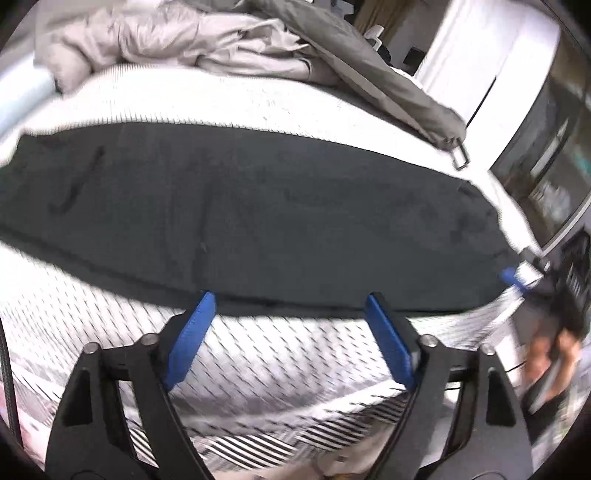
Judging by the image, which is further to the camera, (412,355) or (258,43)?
(258,43)

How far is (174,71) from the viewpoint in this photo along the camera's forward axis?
472 millimetres

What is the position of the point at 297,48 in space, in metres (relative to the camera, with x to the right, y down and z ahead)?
(0.021, -0.596, 0.542)

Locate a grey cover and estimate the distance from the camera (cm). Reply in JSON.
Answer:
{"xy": [369, 70], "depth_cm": 52.9}

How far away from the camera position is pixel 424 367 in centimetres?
6.3

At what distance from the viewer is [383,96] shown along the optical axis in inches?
22.70

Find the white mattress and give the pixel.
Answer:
(258, 99)

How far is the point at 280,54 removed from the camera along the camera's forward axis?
556 mm

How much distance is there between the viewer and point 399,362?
74 mm

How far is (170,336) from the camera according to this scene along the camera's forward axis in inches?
3.01

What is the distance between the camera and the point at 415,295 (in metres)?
0.205

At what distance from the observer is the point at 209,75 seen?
0.489 metres

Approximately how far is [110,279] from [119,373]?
11.5 cm

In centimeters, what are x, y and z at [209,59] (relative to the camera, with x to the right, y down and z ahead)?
(-24.1, -52.5, 49.4)

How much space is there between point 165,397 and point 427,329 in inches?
9.08

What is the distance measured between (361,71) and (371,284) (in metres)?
0.654

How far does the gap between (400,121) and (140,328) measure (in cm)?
86.5

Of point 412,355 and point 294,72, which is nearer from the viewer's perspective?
point 412,355

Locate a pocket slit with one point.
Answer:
(77, 184)

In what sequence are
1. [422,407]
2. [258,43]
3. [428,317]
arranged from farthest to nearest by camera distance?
[258,43], [428,317], [422,407]

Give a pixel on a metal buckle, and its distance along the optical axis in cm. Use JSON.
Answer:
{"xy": [461, 155], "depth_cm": 66.1}
